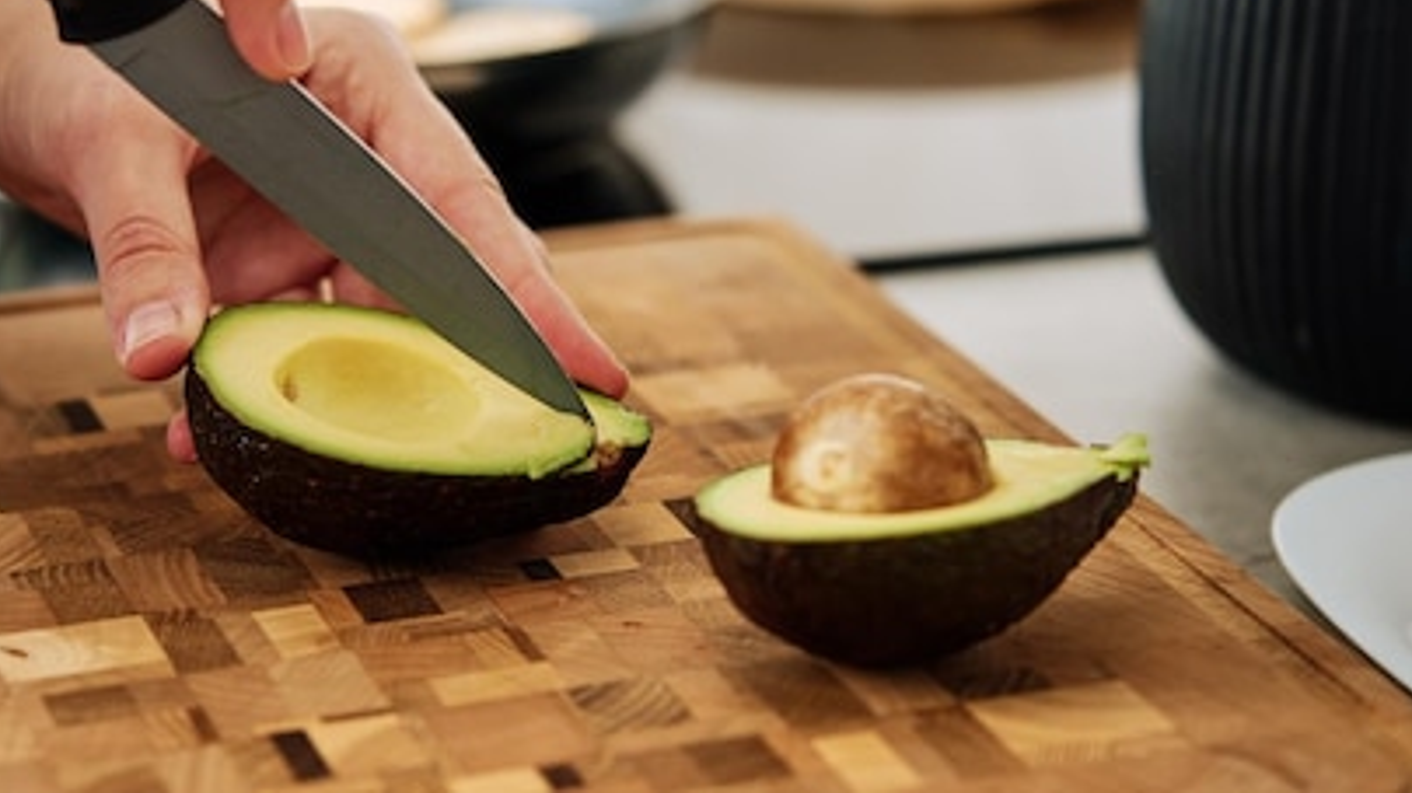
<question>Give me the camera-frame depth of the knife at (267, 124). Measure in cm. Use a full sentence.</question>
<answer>In camera coordinates, the knife at (267, 124) has a depth of 118.4cm.</answer>
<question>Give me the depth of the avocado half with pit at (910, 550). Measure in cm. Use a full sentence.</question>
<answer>In camera coordinates, the avocado half with pit at (910, 550) has a depth of 107.4cm.</answer>
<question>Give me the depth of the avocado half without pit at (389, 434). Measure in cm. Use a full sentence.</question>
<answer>In camera coordinates, the avocado half without pit at (389, 434) has a depth of 117.6cm.</answer>
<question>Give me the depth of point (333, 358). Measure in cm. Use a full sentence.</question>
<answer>In camera coordinates, point (333, 358) has a depth of 120.2cm.</answer>
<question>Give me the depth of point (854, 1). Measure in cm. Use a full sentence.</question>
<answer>In camera coordinates, point (854, 1) has a depth of 172.6cm.</answer>
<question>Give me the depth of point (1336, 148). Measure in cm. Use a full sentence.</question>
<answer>In camera coordinates, point (1336, 148) has a depth of 128.9cm.</answer>
